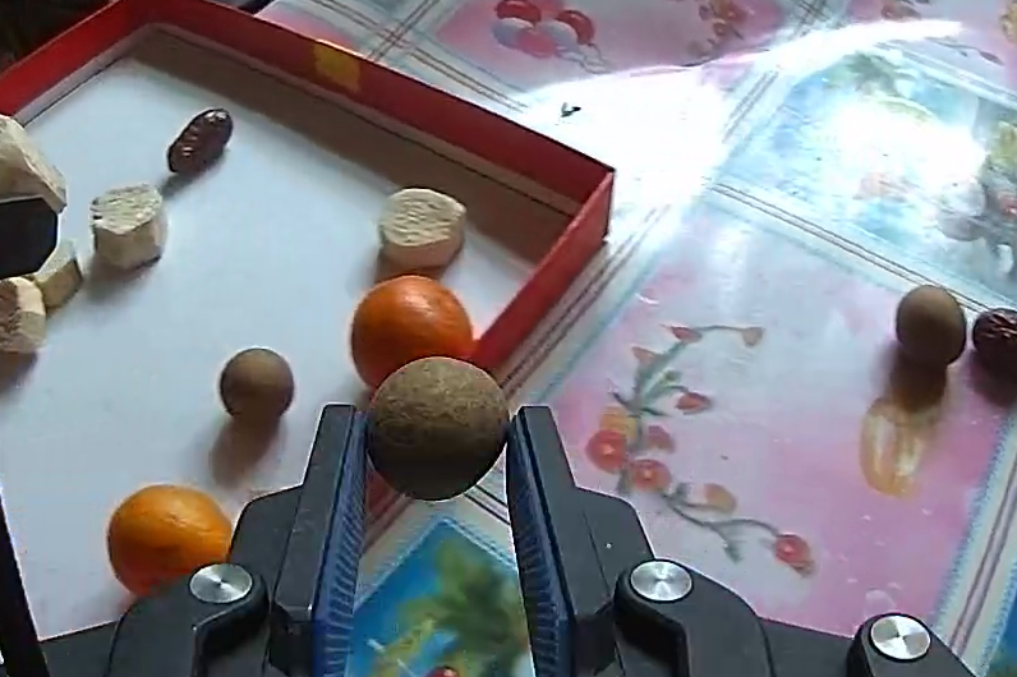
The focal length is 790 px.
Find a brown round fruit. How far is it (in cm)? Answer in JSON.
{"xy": [438, 427], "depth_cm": 11.4}
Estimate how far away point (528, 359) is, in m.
0.23
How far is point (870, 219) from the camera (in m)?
0.25
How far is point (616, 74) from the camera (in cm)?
33.2
